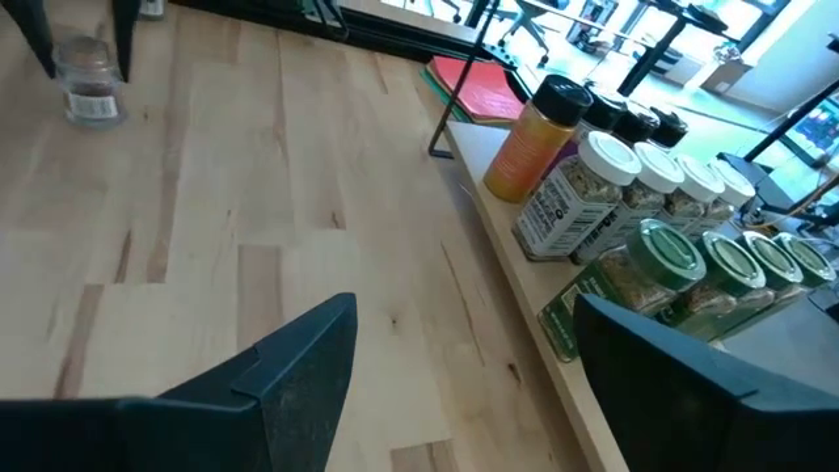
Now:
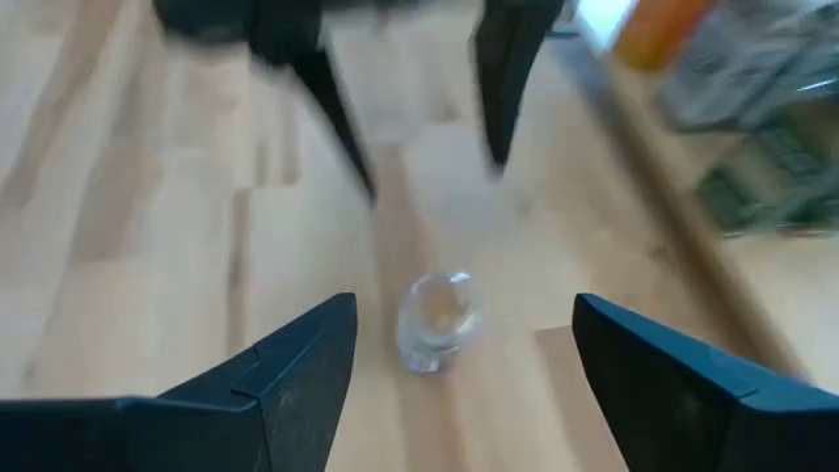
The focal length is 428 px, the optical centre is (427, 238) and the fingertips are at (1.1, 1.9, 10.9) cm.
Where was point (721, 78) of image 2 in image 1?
[561, 224]
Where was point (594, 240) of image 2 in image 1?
[456, 353]
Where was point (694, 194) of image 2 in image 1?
[540, 319]
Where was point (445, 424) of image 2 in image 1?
out of view
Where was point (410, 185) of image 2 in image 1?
[286, 289]
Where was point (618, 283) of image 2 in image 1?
[474, 398]
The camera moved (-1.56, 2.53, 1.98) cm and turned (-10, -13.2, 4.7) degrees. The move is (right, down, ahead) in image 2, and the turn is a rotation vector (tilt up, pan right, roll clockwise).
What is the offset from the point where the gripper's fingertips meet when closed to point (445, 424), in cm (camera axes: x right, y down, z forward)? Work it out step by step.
In image 1: out of view, so can't triangulate
Depth by eye: about 22.4 cm
Right of the camera = (x - centre x) * depth / focal length = (445 - 427) * 22.4 / 428 = 0.9 cm
Down from the camera = (y - centre y) * depth / focal length = (424 - 238) * 22.4 / 428 = 9.7 cm
Offset = (right, down, depth) - fingertips = (0.9, 9.7, 22.4) - (1.1, 1.9, 10.9) = (-0.2, 7.8, 11.5) cm
Would the fingertips close on that exact spot? no
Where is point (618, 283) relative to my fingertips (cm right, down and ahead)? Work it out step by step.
In image 1: (474, 398)
Lens distortion: small
Without the rotation = (474, 398) rotated by (10, 13.2, -4.7) degrees = (584, 315)
Shift in x = 584 - 618 = -34 px
Pixels from centre = 584 - 427 = 157 px
Depth = (focal length * move right - pixels from centre * move ahead) / shift = (428 * (-1.56) - 157 * 1.98) / (-34) = (-667.68 - 310.86) / (-34) = -978.54 / (-34) = 28.8 cm
Right of the camera = (x - centre x) * depth / focal length = (618 - 427) * 28.8 / 428 = 12.9 cm
Down from the camera = (y - centre y) * depth / focal length = (283 - 238) * 28.8 / 428 = 3.0 cm
Offset = (right, down, depth) - fingertips = (12.9, 3.0, 28.8) - (1.1, 1.9, 10.9) = (11.8, 1.1, 17.9) cm
Would the fingertips close on that exact spot? no
